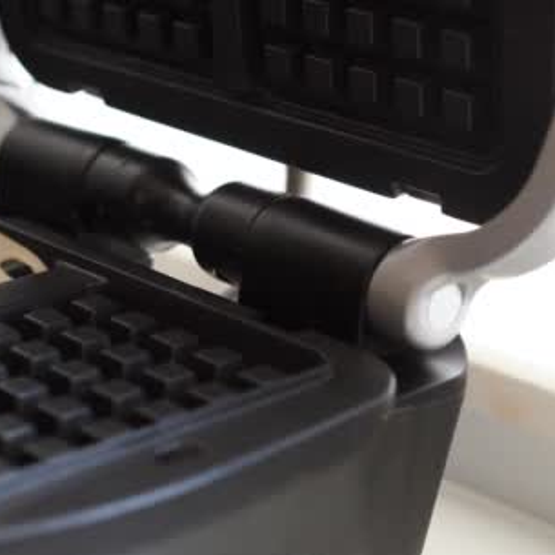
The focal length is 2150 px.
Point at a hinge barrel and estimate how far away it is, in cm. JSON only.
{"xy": [217, 226], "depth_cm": 84.8}
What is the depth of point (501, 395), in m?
0.935
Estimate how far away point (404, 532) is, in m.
0.814
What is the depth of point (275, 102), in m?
0.854
